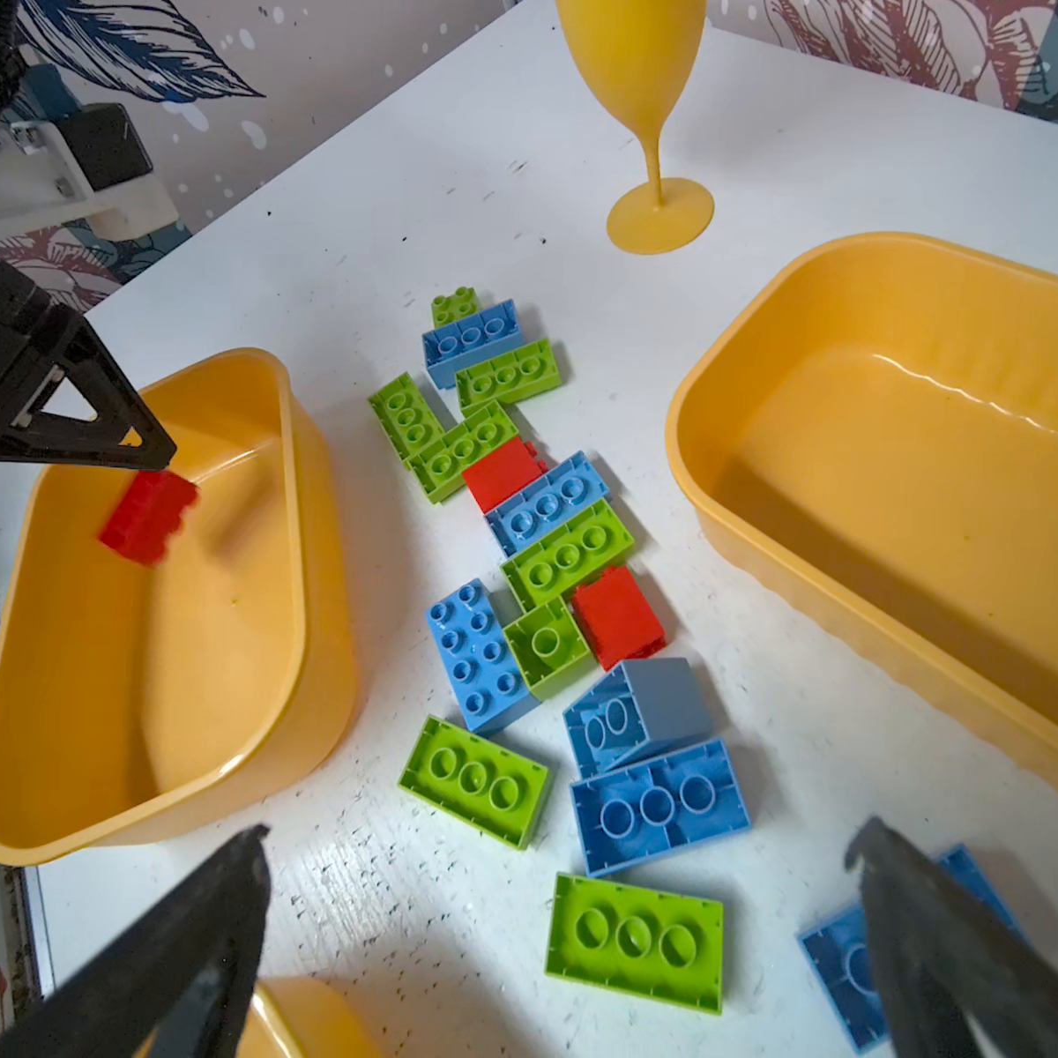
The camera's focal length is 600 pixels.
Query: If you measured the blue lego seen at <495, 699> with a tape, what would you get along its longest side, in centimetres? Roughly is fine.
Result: 7cm
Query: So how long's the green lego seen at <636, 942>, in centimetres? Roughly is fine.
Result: 6cm
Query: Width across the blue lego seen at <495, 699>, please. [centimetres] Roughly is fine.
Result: 3cm
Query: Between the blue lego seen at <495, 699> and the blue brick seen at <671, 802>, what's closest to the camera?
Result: the blue brick
